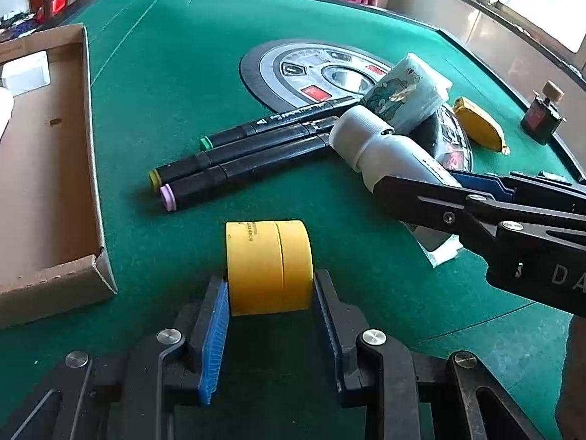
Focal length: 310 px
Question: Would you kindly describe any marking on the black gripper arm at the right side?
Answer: Pale printed lettering

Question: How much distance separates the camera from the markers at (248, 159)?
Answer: The camera is 18.4 cm from the markers at (248, 159).

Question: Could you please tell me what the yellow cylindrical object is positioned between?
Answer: The yellow cylindrical object is between the two black gripper fingers at the bottom of the photo.

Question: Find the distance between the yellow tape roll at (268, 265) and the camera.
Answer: Roughly 11.2 cm from the viewpoint.

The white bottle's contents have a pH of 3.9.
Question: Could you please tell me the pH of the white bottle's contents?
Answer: pH 3.9

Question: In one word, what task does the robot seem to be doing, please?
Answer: Grasping

